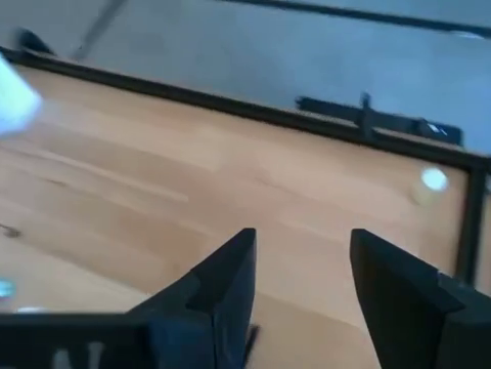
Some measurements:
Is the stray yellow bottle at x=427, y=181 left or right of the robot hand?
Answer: right
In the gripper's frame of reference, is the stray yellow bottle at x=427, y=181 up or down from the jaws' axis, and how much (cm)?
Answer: down by 10.1
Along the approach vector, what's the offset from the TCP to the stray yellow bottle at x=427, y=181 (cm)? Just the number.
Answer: 32.6
